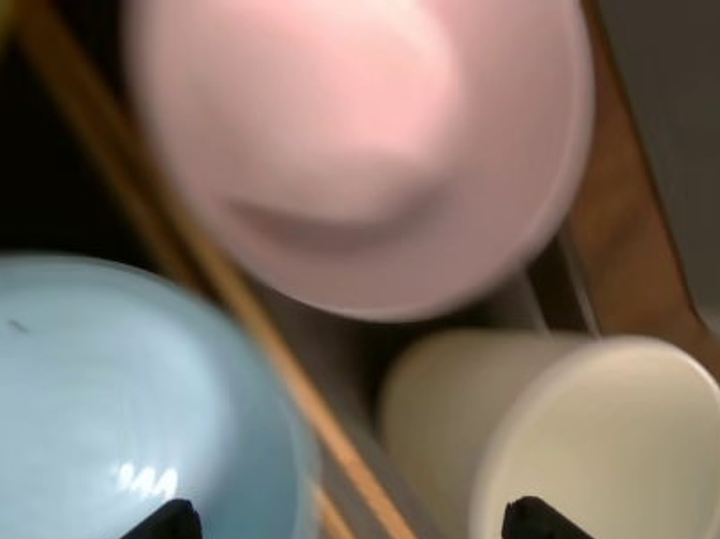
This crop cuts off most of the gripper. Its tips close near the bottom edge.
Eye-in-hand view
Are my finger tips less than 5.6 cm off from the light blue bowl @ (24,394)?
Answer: No
